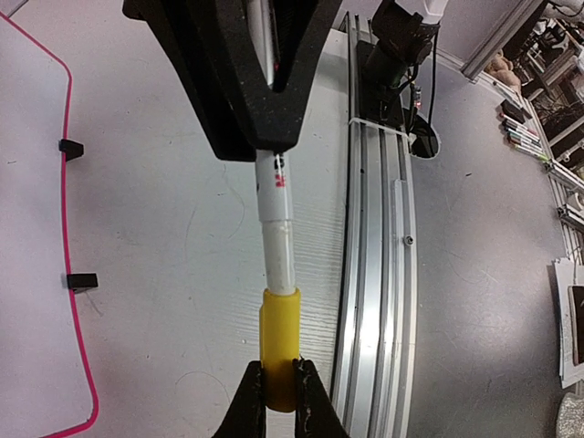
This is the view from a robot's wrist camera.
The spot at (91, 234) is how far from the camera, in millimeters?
282 millimeters.
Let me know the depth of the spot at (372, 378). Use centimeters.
28.1 centimeters.
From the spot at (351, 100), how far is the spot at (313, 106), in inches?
2.5 inches.
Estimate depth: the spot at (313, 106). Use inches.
16.8 inches.
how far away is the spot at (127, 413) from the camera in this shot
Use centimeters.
22.2 centimeters.
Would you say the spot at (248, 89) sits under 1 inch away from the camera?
No.
